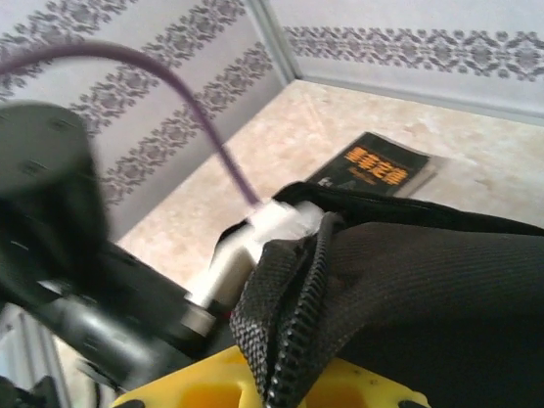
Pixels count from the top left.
less depth (the spot at pixel (431, 112) vs the spot at pixel (191, 328)): the spot at pixel (191, 328)
less depth (the spot at pixel (199, 91) vs the spot at pixel (78, 69)): the spot at pixel (78, 69)
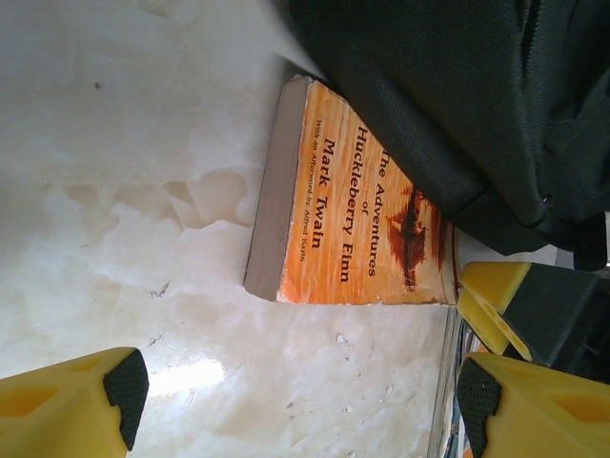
less depth (the spot at pixel (150, 370) vs the spot at pixel (19, 50)): the spot at pixel (19, 50)
less depth (the spot at pixel (331, 148) vs the spot at pixel (67, 374)): the spot at pixel (67, 374)
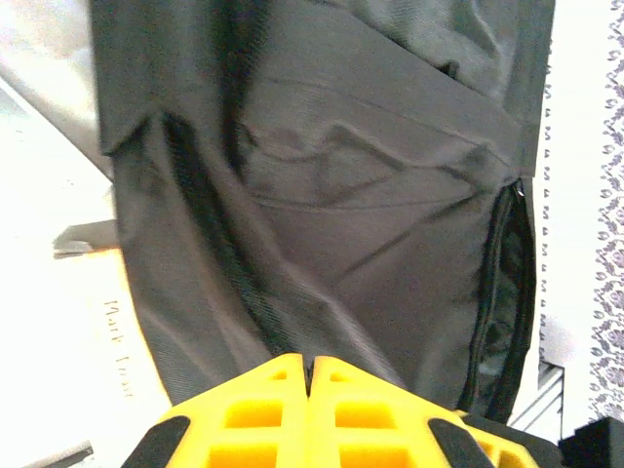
less depth (the spot at pixel (308, 406) vs the spot at pixel (117, 368)): the spot at pixel (308, 406)
less depth (the spot at pixel (73, 130) vs the spot at pixel (584, 46)): the spot at pixel (73, 130)
